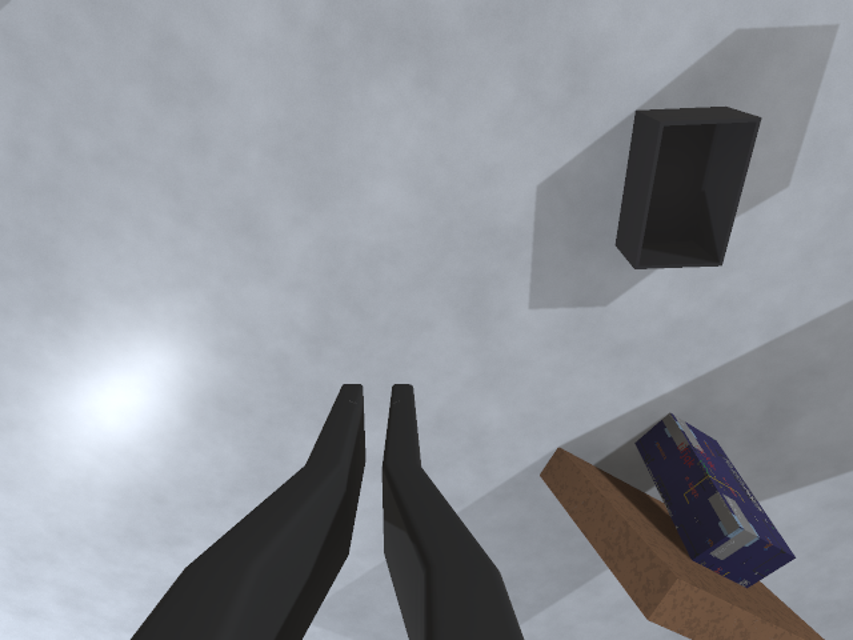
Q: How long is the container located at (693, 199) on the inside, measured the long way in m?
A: 0.085 m.
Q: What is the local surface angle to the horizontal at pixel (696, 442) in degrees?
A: 90 degrees.
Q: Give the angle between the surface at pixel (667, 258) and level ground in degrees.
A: 89 degrees.
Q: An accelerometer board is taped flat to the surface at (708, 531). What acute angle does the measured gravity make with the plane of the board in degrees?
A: 0 degrees.
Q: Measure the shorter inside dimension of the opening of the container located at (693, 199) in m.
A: 0.051 m.
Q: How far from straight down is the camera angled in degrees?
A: 30 degrees.
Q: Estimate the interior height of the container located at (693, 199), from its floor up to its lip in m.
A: 0.038 m.
